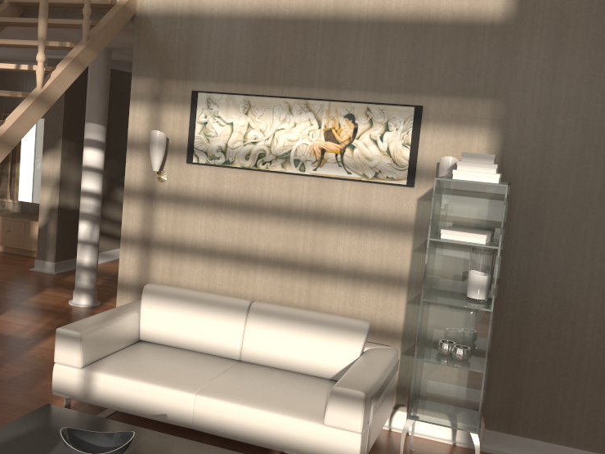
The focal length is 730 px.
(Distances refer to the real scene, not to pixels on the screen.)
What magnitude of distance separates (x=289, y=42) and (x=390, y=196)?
1.17 m

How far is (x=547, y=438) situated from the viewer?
4.33 metres

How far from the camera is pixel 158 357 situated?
4.20 m

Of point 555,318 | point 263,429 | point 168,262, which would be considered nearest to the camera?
point 263,429

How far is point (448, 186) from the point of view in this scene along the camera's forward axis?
13.4 feet

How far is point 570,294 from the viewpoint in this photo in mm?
4214

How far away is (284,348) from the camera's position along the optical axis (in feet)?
13.9

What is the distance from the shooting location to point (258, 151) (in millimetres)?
4693

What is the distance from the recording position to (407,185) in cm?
441

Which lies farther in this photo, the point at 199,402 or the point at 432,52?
the point at 432,52

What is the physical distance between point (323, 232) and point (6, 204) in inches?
247

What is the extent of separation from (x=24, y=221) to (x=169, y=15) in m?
4.77

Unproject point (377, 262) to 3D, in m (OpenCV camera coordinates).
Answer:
(0.46, 0.22, 4.53)

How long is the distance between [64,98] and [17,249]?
2222 mm

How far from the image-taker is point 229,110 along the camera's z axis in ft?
15.5

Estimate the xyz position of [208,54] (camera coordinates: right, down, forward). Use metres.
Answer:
(-0.63, -1.14, 4.75)

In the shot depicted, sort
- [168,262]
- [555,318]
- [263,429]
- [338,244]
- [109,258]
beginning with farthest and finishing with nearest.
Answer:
[109,258]
[168,262]
[338,244]
[555,318]
[263,429]

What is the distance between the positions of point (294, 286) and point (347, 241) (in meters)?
0.47

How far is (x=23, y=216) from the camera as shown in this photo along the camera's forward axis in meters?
8.95

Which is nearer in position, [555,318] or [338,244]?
[555,318]

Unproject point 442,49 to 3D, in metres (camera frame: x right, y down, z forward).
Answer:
(0.82, -1.05, 4.30)

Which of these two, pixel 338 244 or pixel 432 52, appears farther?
pixel 338 244

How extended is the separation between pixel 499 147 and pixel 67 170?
208 inches
